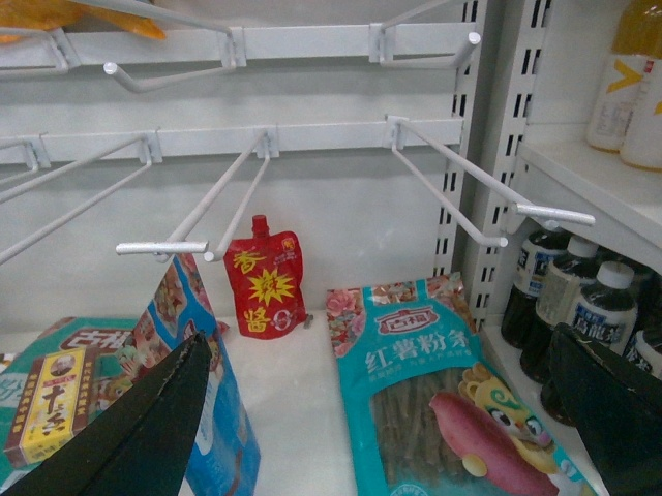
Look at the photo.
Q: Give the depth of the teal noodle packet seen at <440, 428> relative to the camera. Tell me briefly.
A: 39.0 centimetres, roughly.
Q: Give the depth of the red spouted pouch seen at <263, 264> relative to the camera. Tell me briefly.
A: 52.4 centimetres, roughly.
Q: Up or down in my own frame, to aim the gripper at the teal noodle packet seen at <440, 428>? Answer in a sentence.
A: The gripper should go down.
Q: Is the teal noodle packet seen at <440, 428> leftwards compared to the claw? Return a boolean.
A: false
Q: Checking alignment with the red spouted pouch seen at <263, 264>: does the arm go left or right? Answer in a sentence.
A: I'm going with left.
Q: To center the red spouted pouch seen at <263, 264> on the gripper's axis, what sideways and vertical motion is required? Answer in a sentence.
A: Move the gripper 10.3 centimetres left and 20.2 centimetres down.
